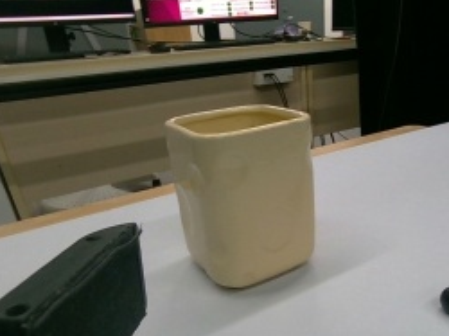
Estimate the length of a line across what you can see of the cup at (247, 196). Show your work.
Physical span ≈ 13.1 cm
Opposite edges: (235, 109), (260, 281)
Span in the image = √((260 - 235)² + (281 - 109)²) = 174 px
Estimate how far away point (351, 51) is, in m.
1.43
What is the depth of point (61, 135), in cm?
127.8
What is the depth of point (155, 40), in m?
1.75
